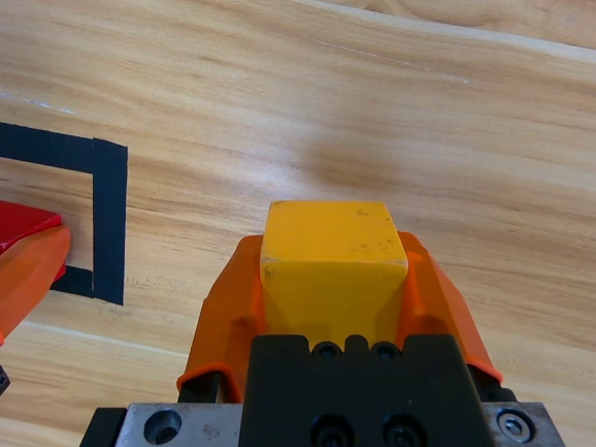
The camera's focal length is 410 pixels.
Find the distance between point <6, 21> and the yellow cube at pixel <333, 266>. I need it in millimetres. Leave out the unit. 217
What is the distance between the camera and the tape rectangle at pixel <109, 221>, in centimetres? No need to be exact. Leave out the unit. 24
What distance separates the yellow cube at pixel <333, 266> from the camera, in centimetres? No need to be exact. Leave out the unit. 11
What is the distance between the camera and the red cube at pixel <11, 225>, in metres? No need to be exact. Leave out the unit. 0.21
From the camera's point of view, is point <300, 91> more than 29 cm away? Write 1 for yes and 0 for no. 0
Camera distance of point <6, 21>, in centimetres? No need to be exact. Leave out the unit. 21
